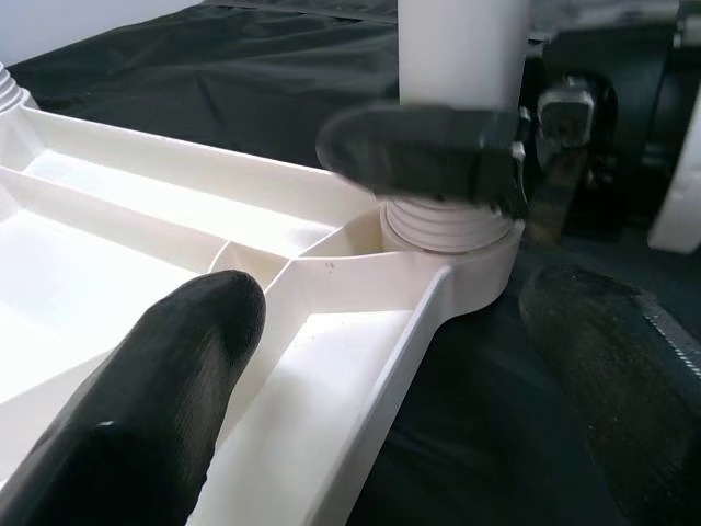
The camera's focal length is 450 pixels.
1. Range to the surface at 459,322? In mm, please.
180 mm.
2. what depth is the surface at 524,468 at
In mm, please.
137 mm.
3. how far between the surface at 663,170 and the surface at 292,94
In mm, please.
301 mm.
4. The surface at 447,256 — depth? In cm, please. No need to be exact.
16 cm.
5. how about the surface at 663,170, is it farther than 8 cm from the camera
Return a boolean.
True
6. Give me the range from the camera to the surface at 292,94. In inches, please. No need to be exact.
14 in.
